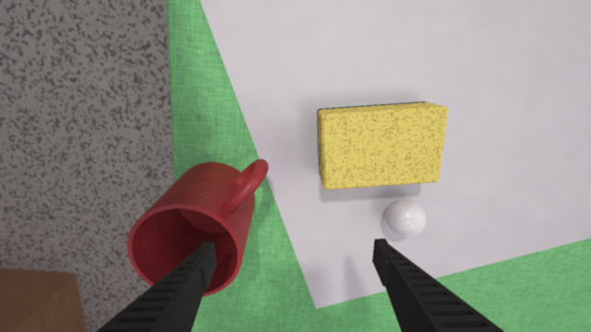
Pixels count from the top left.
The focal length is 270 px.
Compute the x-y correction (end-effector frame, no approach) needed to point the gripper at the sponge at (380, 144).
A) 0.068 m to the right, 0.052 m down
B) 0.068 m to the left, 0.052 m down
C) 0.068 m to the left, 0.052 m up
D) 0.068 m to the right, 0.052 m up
D
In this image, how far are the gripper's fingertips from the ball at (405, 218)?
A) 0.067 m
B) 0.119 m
B
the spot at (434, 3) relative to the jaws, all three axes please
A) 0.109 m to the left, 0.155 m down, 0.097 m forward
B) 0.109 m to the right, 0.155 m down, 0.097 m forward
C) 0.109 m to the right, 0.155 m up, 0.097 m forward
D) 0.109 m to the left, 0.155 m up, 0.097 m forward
C
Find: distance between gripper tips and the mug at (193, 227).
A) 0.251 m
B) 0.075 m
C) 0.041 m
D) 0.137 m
D
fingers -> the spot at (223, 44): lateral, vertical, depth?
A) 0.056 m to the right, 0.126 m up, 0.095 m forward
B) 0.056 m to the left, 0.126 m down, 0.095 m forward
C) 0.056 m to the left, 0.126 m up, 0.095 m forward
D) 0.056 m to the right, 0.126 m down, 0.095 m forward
C
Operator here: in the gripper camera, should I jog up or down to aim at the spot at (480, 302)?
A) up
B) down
B
